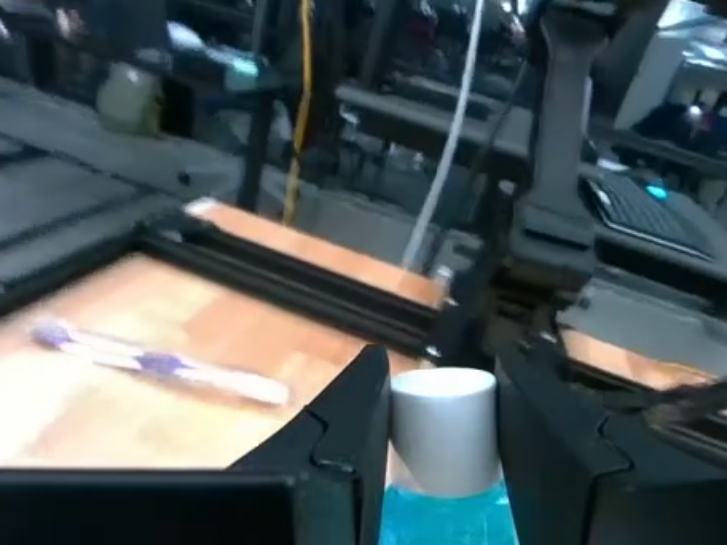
What is the Euclidean distance between point x=699, y=152 and the white cap seen at x=444, y=421?
1: 2.037 metres
2: 3.572 metres
3: 1.162 metres
4: 0.662 metres

2: 3.572 metres

Check whether the distance from the camera to the white cap seen at x=444, y=421 is below 0.049 metres.
1: No
2: Yes

1: No

Is the distance from the camera to point x=699, y=152 smaller than the distance from the camera to point x=295, y=340?
1: Yes
2: No

2: No

Which is closer to the camera if you compare point x=220, y=462 and point x=96, y=360?
1: point x=96, y=360
2: point x=220, y=462

2: point x=220, y=462

